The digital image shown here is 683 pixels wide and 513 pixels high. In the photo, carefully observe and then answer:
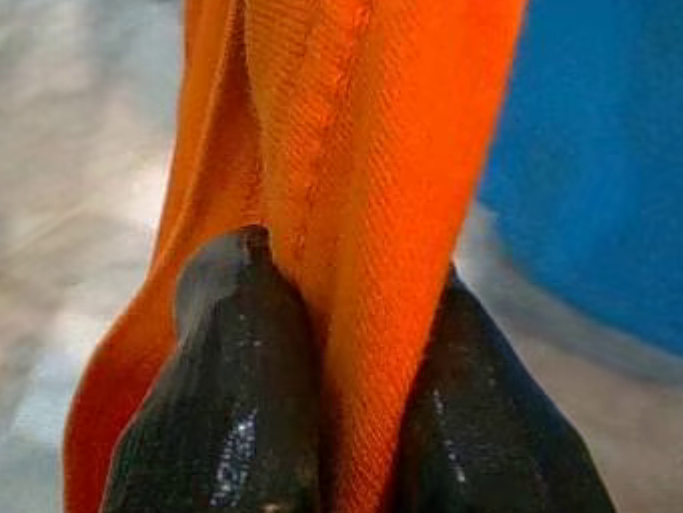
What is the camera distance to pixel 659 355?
90.6 cm

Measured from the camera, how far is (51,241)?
90.4 cm

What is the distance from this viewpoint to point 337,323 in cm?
6.6

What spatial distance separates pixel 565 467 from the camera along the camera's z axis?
0.201ft

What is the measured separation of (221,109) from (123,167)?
2.977ft

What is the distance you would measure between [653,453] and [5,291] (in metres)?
0.697

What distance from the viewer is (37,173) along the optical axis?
3.142ft

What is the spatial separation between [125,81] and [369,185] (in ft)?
3.482

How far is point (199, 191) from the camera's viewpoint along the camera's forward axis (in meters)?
0.114

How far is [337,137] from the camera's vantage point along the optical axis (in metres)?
0.068

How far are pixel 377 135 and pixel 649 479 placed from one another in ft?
2.799

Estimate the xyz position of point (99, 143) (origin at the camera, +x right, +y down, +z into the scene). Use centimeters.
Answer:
(-30.4, -14.2, 99.2)

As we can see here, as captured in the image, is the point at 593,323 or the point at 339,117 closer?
the point at 339,117

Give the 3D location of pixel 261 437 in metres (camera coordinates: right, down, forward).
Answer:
(-0.006, 0.013, 0.057)

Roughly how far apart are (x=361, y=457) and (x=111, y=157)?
969 mm

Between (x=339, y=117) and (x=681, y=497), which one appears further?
(x=681, y=497)

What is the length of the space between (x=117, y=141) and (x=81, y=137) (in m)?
0.047

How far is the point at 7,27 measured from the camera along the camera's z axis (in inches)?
43.49

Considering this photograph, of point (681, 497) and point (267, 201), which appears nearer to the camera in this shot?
point (267, 201)

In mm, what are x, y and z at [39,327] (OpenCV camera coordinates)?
(-325, 77, 847)

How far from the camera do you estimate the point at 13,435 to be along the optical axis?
0.786 meters
